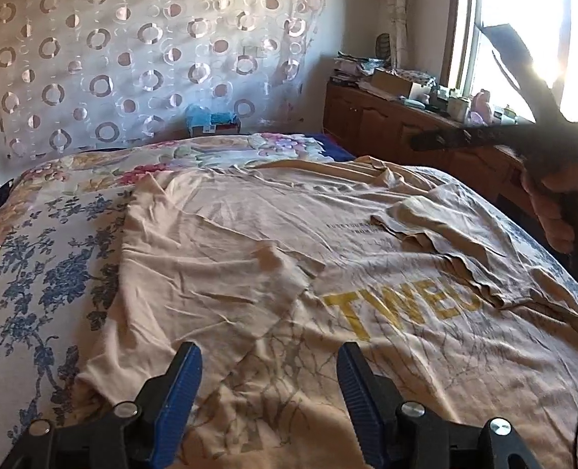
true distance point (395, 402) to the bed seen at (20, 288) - 29 cm
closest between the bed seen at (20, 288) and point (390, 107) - the bed seen at (20, 288)
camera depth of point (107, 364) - 13 cm
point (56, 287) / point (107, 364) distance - 12 cm
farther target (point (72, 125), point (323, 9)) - point (323, 9)
